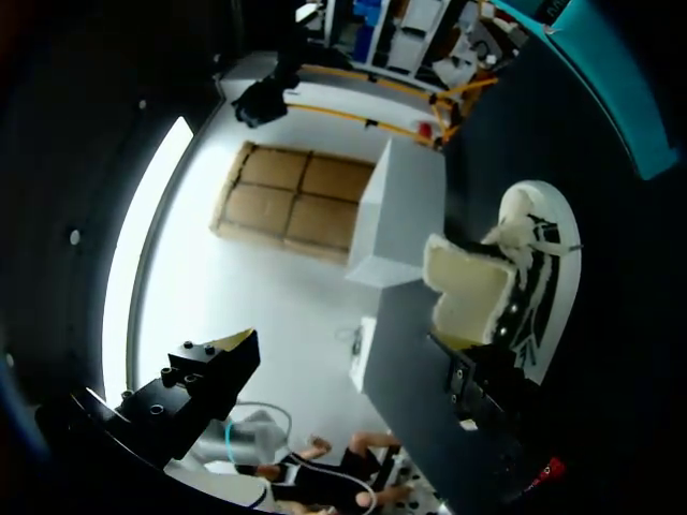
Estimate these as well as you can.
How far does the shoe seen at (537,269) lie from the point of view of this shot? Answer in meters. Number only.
0.128
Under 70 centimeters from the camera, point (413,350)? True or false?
true
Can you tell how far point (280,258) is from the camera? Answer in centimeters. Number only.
161.7
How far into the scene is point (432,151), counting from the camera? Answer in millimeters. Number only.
473
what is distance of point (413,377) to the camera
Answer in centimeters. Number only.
38.7
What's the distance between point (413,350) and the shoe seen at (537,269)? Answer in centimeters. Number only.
35.3
